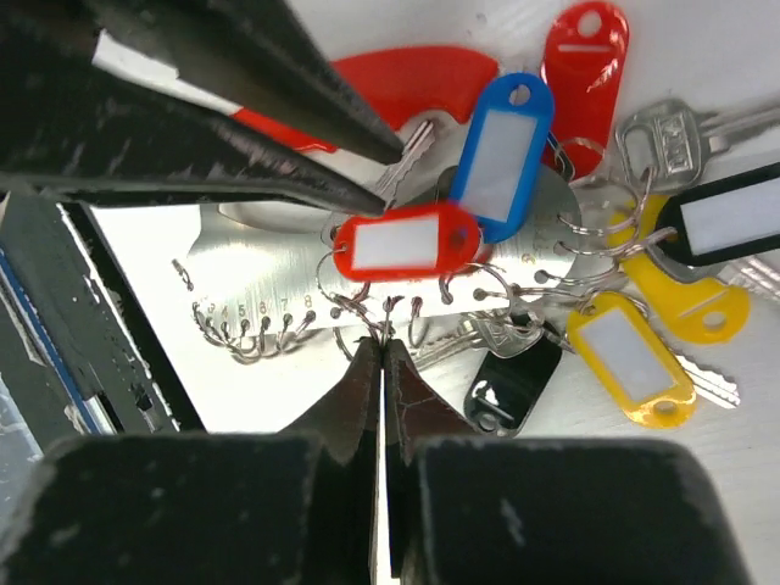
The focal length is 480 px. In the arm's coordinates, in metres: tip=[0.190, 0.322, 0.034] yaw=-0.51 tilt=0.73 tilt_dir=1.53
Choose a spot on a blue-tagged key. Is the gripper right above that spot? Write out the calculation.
Blue-tagged key: pixel (513, 115)
Where the gripper would land: (412, 322)
Error right in the picture: about 0.034 m
Error up in the picture: about 0.069 m
Picture right, in the arm's axes = (cos(yaw), sin(yaw)) = (cos(-0.51), sin(-0.51)) = (0.873, -0.488)
Picture up, in the arm's axes = (-sin(yaw), cos(yaw)) = (0.488, 0.873)
Move = error right * picture right + error up * picture up = 0.034 * (0.873, -0.488) + 0.069 * (0.488, 0.873) = (0.063, 0.044) m
New position = tip + move = (0.190, 0.322) + (0.063, 0.044) = (0.253, 0.366) m
Distance to move = sqrt(0.063^2 + 0.044^2) = 0.077 m
Lined up (within 0.02 m)? 0.077 >= 0.02, so no
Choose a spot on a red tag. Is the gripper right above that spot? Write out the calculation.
Red tag: pixel (405, 82)
Where the gripper would land: (412, 322)
Error right in the picture: about -0.003 m
Error up in the picture: about 0.082 m
Picture right, in the arm's axes = (cos(yaw), sin(yaw)) = (cos(-0.51), sin(-0.51)) = (0.873, -0.488)
Picture up, in the arm's axes = (-sin(yaw), cos(yaw)) = (0.488, 0.873)
Move = error right * picture right + error up * picture up = -0.003 * (0.873, -0.488) + 0.082 * (0.488, 0.873) = (0.037, 0.073) m
New position = tip + move = (0.190, 0.322) + (0.037, 0.073) = (0.227, 0.395) m
Distance to move = sqrt(0.037^2 + 0.073^2) = 0.082 m
Lined up (within 0.02 m)? 0.082 >= 0.02, so no
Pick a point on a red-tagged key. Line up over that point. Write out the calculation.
Red-tagged key: pixel (427, 240)
Where the gripper would land: (412, 322)
Error right in the picture: about 0.013 m
Error up in the picture: about 0.034 m
Picture right, in the arm's axes = (cos(yaw), sin(yaw)) = (cos(-0.51), sin(-0.51)) = (0.873, -0.488)
Picture up, in the arm's axes = (-sin(yaw), cos(yaw)) = (0.488, 0.873)
Move = error right * picture right + error up * picture up = 0.013 * (0.873, -0.488) + 0.034 * (0.488, 0.873) = (0.028, 0.023) m
New position = tip + move = (0.190, 0.322) + (0.028, 0.023) = (0.218, 0.345) m
Distance to move = sqrt(0.028^2 + 0.023^2) = 0.036 m
Lined up to begin with (within 0.02 m)? 0.036 >= 0.02, so no
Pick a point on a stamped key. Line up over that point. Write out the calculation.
Stamped key: pixel (673, 137)
Where the gripper would land: (412, 322)
Error right in the picture: about 0.076 m
Error up in the picture: about 0.063 m
Picture right, in the arm's axes = (cos(yaw), sin(yaw)) = (cos(-0.51), sin(-0.51)) = (0.873, -0.488)
Picture up, in the arm's axes = (-sin(yaw), cos(yaw)) = (0.488, 0.873)
Move = error right * picture right + error up * picture up = 0.076 * (0.873, -0.488) + 0.063 * (0.488, 0.873) = (0.097, 0.018) m
New position = tip + move = (0.190, 0.322) + (0.097, 0.018) = (0.287, 0.340) m
Distance to move = sqrt(0.097^2 + 0.018^2) = 0.099 m
Lined up to begin with (within 0.02 m)? 0.099 >= 0.02, so no
